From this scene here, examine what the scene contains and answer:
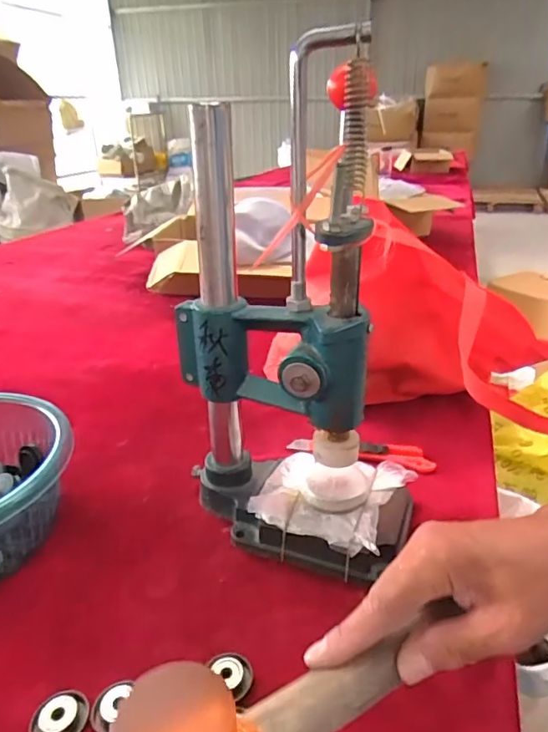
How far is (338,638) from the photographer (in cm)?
27.8

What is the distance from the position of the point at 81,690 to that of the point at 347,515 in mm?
228

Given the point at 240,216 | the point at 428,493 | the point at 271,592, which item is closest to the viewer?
the point at 271,592

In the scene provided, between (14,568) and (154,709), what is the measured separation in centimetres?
26.1

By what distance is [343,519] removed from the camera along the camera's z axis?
1.435 ft

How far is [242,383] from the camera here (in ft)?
1.454

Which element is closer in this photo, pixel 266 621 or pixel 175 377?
pixel 266 621

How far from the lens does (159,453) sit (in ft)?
1.894

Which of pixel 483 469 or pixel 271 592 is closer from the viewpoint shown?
pixel 271 592

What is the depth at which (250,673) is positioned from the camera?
35.0 centimetres

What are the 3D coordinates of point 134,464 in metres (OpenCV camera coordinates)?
(-0.150, 0.105, 0.562)

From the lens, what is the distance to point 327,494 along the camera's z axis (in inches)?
17.44

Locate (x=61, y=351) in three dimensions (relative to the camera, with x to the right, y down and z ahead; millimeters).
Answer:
(-344, -24, 847)

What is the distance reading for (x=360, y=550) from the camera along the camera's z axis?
411 mm

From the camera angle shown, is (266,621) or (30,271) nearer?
(266,621)

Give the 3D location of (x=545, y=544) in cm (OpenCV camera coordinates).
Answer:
(15.2, 10.0, 28.3)

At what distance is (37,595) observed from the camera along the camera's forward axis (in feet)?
1.355

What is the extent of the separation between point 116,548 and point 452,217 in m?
1.795

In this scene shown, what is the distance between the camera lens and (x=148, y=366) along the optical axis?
30.69 inches

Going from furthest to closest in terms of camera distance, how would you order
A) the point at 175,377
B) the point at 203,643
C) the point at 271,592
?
the point at 175,377 → the point at 271,592 → the point at 203,643

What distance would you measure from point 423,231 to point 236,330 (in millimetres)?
1524

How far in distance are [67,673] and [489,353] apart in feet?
1.813
